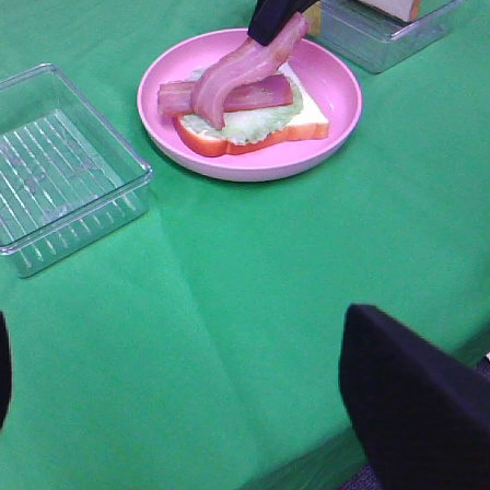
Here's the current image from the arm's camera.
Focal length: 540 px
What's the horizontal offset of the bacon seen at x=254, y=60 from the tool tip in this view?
right 7.5 centimeters
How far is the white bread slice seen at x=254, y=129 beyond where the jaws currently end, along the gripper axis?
roughly 38.0 centimeters
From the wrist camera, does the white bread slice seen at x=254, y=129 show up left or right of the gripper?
right
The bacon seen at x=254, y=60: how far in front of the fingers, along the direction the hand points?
roughly 37.5 centimeters
